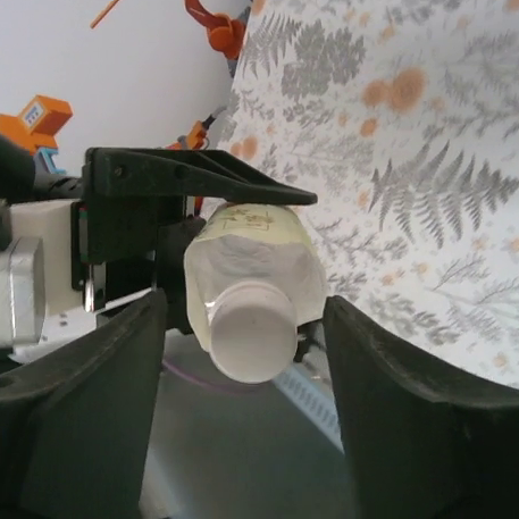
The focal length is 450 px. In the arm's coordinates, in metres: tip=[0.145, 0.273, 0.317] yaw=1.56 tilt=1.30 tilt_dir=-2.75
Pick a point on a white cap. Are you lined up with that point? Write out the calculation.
White cap: pixel (251, 335)
Where the gripper would land if lowered straight down: (244, 302)
Error right in the picture ≈ 0.003 m
Error up in the picture ≈ -0.011 m
Picture right, in the arm's axes = (cos(yaw), sin(yaw)) = (cos(1.56), sin(1.56)) = (0.011, 1.000)
Picture up, in the arm's axes = (-sin(yaw), cos(yaw)) = (-1.000, 0.011)
Move = error right × picture right + error up × picture up = 0.003 × (0.011, 1.000) + (-0.011) × (-1.000, 0.011) = (0.011, 0.003) m
Goal = tip + move = (0.145, 0.273) + (0.011, 0.003) = (0.156, 0.276) m
Length of the move = √(0.011² + 0.003²) = 0.011 m
Lined up (within 0.02 m)? 0.011 < 0.02, so yes
